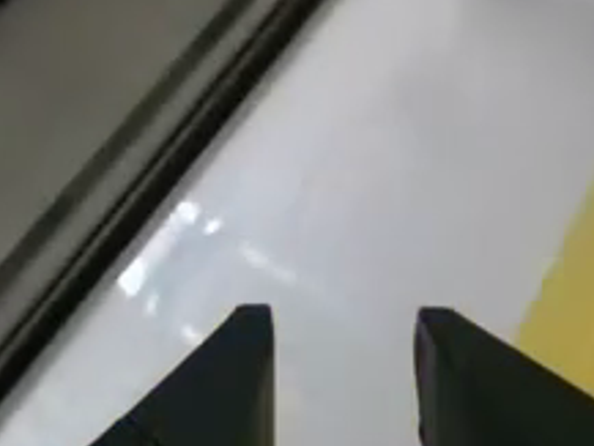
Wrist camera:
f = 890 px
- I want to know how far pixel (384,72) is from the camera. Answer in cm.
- 55.8 centimetres.
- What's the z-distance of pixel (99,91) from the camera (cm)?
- 205.3 centimetres.
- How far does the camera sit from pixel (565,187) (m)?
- 0.466 metres.
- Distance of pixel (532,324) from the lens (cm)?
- 39.4 centimetres.
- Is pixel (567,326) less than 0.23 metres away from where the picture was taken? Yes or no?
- No.
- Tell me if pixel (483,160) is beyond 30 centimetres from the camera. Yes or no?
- Yes.
